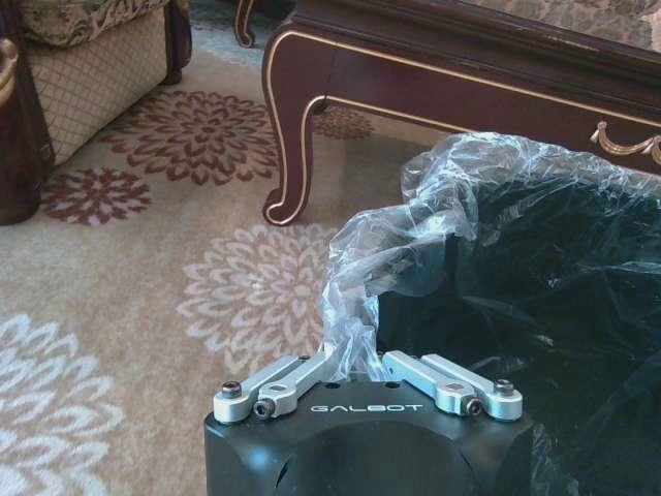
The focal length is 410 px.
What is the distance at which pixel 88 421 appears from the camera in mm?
533

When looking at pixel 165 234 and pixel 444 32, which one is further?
pixel 165 234

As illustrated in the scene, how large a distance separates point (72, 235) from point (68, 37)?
0.36 meters

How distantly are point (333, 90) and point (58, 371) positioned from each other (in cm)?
61.9

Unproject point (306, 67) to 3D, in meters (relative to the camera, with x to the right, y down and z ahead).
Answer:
(-0.043, -0.322, 0.700)

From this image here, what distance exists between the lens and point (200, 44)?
68.23 inches

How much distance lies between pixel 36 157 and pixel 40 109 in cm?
9.0

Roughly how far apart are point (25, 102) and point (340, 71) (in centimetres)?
54.7

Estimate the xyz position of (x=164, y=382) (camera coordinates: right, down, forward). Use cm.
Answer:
(-24.4, 18.9, 59.3)

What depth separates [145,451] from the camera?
519 mm

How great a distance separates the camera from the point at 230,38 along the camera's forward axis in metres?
1.89

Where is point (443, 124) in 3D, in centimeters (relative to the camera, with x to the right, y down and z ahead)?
(20.5, -23.7, 74.3)

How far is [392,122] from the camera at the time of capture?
1528 millimetres

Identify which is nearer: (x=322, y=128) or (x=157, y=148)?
(x=157, y=148)

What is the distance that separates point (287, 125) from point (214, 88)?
2.621 ft

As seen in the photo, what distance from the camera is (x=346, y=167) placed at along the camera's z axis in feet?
3.89

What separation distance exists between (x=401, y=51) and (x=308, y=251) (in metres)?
0.42

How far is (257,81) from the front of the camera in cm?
155.9

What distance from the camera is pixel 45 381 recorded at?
0.56 meters

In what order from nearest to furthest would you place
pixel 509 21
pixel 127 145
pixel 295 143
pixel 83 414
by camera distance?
pixel 83 414 → pixel 509 21 → pixel 295 143 → pixel 127 145

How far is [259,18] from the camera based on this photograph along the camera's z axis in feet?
7.06

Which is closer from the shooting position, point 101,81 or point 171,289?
point 171,289

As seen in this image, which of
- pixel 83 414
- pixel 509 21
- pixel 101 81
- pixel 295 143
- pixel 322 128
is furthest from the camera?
pixel 322 128
